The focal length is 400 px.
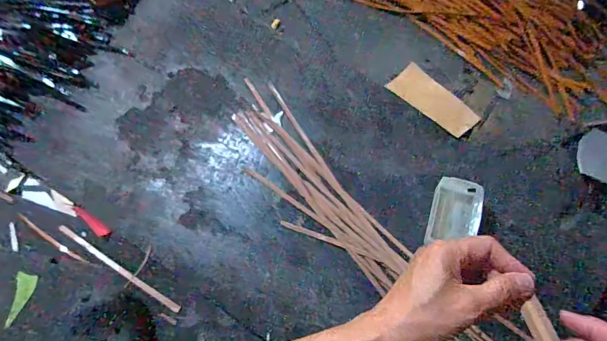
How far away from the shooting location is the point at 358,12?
2.531ft

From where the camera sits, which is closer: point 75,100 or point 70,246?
point 70,246

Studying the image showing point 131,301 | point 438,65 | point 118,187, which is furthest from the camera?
point 438,65

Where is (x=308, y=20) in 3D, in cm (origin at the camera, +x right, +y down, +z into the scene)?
(1.1, -28.0, 75.8)

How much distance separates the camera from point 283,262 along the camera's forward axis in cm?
59.8

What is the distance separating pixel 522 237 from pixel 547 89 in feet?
1.010

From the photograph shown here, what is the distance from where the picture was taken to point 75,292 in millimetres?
600

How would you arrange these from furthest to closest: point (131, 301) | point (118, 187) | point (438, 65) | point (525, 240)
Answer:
point (438, 65) → point (118, 187) → point (131, 301) → point (525, 240)

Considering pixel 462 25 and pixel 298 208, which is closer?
pixel 298 208

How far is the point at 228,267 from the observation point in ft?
1.992

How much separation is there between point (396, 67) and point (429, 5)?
0.151m

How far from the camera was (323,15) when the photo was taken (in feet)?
2.508

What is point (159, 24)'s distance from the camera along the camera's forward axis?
2.407ft

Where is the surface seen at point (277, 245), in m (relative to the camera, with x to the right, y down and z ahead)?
(-0.039, 0.114, 0.605)

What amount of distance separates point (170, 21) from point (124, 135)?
0.222 metres

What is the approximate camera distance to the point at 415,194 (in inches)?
23.03

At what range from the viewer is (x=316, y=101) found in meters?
0.675

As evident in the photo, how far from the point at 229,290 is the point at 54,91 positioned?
448 millimetres

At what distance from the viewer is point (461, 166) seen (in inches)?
22.89

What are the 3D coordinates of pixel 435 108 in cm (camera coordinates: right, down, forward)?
(22.4, -10.4, 66.0)

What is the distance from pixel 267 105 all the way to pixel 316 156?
0.123 meters

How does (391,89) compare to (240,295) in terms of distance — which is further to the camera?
(391,89)

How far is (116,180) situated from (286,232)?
0.929 feet
